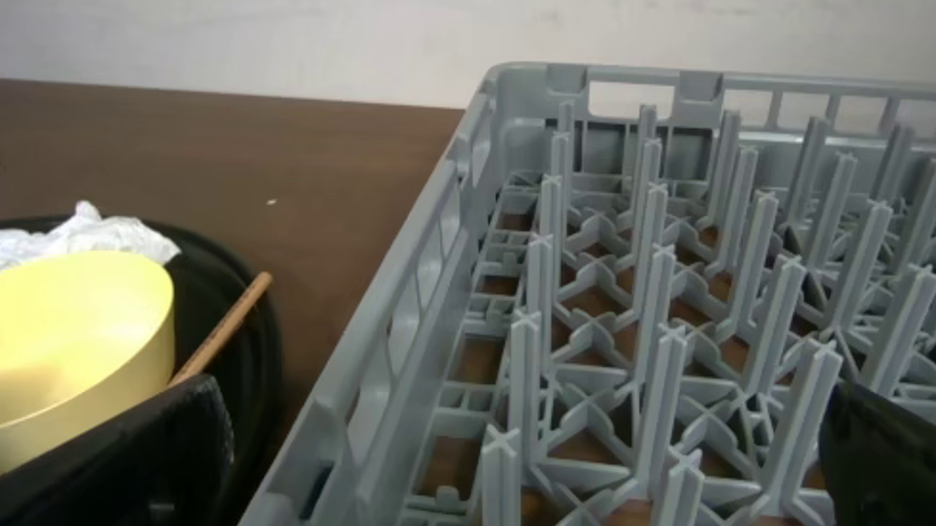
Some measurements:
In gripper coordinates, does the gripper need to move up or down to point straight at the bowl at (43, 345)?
Down
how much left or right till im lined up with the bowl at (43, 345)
Left by 253 mm
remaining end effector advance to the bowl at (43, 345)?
Approximately 186 mm
